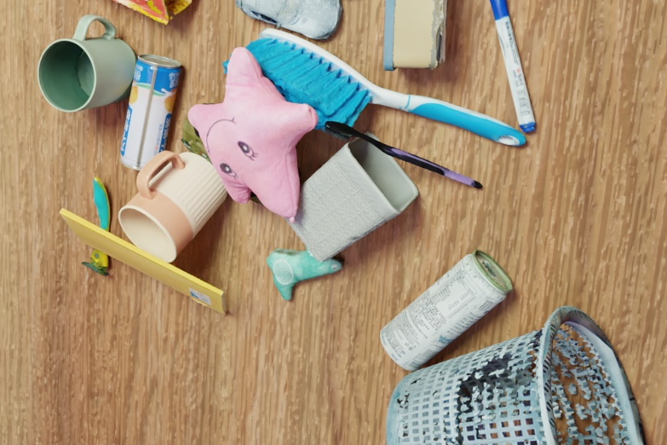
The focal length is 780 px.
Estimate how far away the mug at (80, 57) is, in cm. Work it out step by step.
Edge pixels: (37, 63), (135, 63)
Actual size ≈ 11.7 cm
Size in the image = 135 - 37 = 98 px
Distance from the camera = focal length * actual size / size in the image = 780 * 11.7 / 98 = 93.1 cm
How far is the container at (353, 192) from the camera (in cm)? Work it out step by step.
Edge pixels: (298, 237), (395, 160)
Actual size ≈ 13.4 cm
Size in the image = sqrt((395 - 298)^2 + (237 - 160)^2) = 124 px
Distance from the camera = focal length * actual size / size in the image = 780 * 13.4 / 124 = 84.3 cm
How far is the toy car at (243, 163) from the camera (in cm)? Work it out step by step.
Edge pixels: (189, 121), (314, 121)
Actual size ≈ 14.7 cm
Size in the image = 314 - 189 = 125 px
Distance from the camera = focal length * actual size / size in the image = 780 * 14.7 / 125 = 91.7 cm
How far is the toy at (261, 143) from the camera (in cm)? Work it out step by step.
Edge pixels: (189, 109), (298, 207)
Actual size ≈ 15.4 cm
Size in the image = sqrt((298 - 189)^2 + (207 - 109)^2) = 147 px
Distance from the camera = focal length * actual size / size in the image = 780 * 15.4 / 147 = 81.7 cm
